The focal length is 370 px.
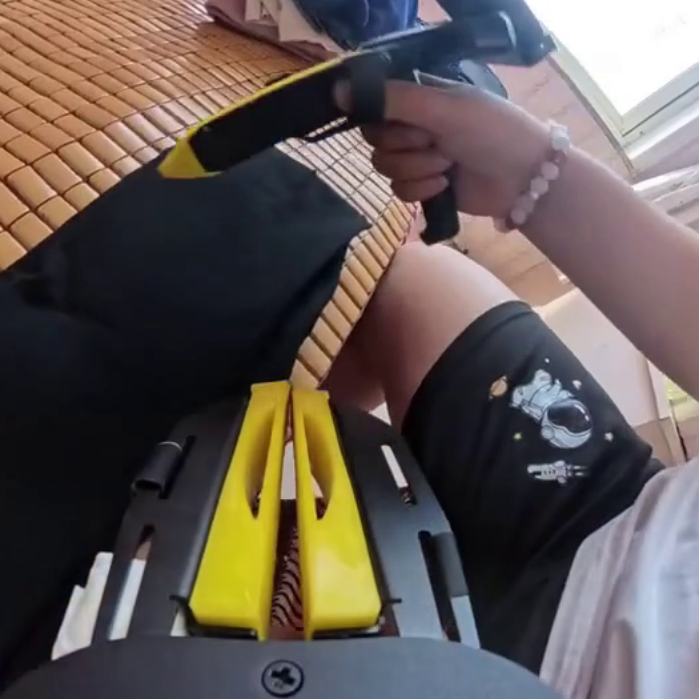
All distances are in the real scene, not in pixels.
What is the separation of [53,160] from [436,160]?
262mm

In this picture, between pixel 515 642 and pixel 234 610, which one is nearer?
pixel 234 610

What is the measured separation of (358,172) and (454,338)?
0.236 meters

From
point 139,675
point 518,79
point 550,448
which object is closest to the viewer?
point 139,675

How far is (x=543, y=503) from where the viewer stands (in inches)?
8.80

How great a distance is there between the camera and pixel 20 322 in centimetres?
14.8

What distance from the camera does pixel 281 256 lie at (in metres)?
0.267

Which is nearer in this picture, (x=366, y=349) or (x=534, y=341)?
(x=534, y=341)

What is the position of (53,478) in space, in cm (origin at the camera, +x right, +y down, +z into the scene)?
(-13.8, 5.9, 13.3)

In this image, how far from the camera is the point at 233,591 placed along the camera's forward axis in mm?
56

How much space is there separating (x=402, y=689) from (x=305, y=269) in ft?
0.857

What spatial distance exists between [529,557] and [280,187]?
334mm

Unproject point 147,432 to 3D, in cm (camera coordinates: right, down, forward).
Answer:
(-10.4, 4.2, 17.2)

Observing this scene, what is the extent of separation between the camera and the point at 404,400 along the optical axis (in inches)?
13.26

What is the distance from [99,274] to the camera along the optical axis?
187 millimetres

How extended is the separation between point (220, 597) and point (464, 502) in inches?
9.33

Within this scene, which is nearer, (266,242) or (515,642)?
(515,642)

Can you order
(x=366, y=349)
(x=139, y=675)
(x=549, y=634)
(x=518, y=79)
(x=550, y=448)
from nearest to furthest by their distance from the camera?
(x=139, y=675) < (x=549, y=634) < (x=550, y=448) < (x=366, y=349) < (x=518, y=79)

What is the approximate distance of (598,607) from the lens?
0.151 meters

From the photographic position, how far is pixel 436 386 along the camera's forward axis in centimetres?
31.0

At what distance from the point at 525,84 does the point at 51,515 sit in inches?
63.93

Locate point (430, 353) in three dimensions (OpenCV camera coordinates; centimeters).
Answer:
(7.2, 0.3, 32.8)

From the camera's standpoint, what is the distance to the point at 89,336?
0.170 m
